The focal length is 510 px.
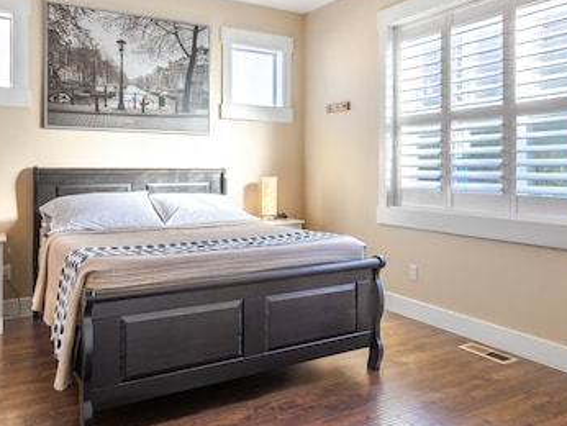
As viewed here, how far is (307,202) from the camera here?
5.33 metres

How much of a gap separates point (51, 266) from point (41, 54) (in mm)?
1900

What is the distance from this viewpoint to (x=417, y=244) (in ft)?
13.4

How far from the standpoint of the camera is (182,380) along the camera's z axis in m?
2.47

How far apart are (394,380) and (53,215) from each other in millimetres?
2542

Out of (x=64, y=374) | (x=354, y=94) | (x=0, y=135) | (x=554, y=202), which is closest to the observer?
(x=64, y=374)

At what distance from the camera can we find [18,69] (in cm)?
389

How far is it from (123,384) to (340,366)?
1.35 m

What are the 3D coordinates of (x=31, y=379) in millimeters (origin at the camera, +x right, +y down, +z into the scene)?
(-1397, 910, 2911)

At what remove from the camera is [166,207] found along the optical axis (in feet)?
12.9

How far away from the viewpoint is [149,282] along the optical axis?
237 cm

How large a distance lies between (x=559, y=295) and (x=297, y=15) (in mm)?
3582

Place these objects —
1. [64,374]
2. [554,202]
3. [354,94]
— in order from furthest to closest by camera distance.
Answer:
[354,94], [554,202], [64,374]

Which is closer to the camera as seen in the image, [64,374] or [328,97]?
[64,374]

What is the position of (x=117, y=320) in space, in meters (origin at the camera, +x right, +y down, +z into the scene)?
(-0.73, 0.46, 2.28)

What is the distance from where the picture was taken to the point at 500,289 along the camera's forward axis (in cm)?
347

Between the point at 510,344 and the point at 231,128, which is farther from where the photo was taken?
the point at 231,128

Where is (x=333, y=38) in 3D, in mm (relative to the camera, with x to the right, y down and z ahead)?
(480, -1695, 4834)

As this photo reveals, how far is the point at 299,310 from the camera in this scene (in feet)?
9.18

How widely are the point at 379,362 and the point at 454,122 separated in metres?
1.81

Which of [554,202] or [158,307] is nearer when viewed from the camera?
[158,307]

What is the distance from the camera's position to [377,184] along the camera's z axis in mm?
4413

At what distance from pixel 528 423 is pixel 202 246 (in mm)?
1767
